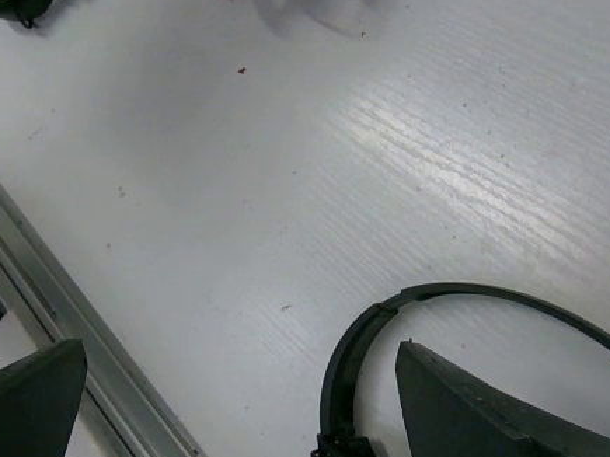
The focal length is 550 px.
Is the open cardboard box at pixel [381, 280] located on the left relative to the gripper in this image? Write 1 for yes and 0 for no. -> can't see any open cardboard box
